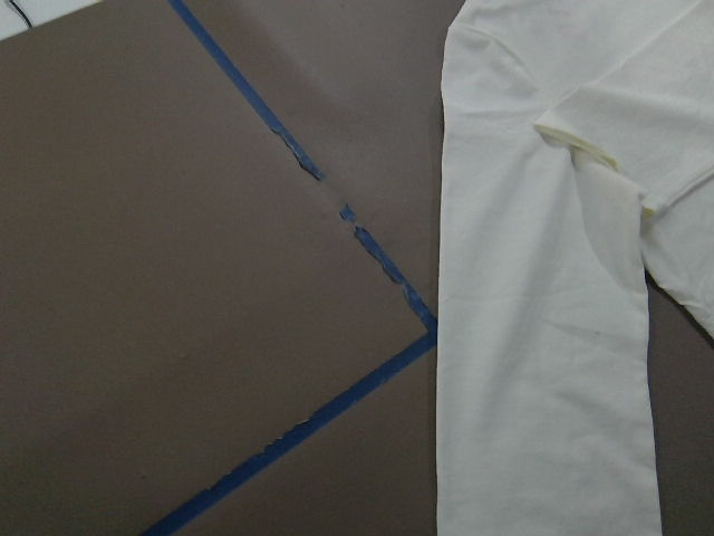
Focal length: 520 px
1. Tell me the distance from the camera to pixel (200, 123). Tell me briefly.
Roughly 398mm.
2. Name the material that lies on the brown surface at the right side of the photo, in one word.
Fabric
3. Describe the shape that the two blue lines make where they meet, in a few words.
A V-shaped corner pointing right
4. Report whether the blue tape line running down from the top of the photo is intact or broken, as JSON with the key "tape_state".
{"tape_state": "broken"}
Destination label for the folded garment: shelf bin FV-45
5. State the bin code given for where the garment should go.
Bin FV-45
